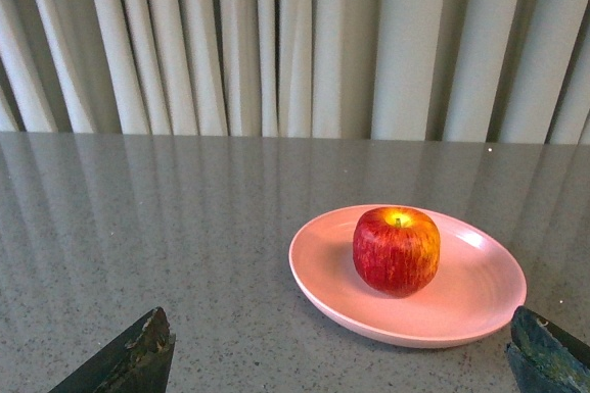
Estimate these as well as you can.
> From this photo, how wide is the apple? I need it in metres.
0.066 m
